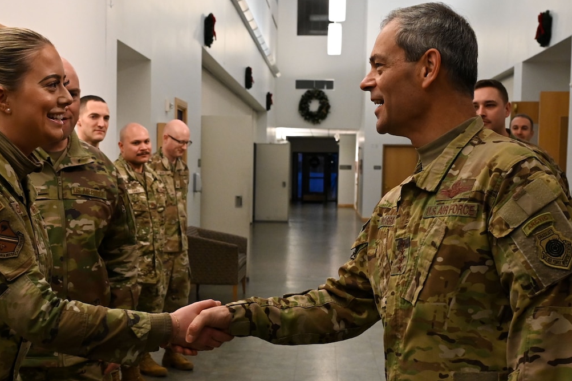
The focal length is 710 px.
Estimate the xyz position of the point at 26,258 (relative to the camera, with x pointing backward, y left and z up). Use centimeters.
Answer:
(-157, 57, -15)

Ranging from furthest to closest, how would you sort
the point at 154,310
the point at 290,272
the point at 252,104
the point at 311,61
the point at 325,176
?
the point at 325,176, the point at 311,61, the point at 252,104, the point at 290,272, the point at 154,310

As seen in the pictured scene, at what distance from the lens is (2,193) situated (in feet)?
5.38

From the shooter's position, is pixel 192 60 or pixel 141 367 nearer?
pixel 141 367

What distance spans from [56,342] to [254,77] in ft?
52.2

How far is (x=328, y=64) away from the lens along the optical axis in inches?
893

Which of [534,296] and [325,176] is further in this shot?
[325,176]

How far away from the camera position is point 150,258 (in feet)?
15.4

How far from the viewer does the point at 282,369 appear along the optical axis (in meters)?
5.50

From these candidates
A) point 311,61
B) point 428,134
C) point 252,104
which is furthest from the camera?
point 311,61

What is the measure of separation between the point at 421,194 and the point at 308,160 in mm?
27682

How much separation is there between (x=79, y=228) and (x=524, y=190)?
1823 millimetres

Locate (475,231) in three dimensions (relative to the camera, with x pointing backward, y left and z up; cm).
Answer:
(-150, -40, -9)

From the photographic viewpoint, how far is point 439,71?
169cm

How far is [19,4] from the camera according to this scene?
14.1ft

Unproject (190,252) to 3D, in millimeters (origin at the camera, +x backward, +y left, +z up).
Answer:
(-7237, 970, -640)

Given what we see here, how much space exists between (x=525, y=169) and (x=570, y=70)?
8.19 meters

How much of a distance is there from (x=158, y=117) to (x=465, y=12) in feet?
28.3

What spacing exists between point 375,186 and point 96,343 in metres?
17.5

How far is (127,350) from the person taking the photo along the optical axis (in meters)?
1.70

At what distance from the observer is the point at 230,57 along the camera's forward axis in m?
13.4

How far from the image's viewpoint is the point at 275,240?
45.5 ft

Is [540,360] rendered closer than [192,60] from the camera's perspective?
Yes
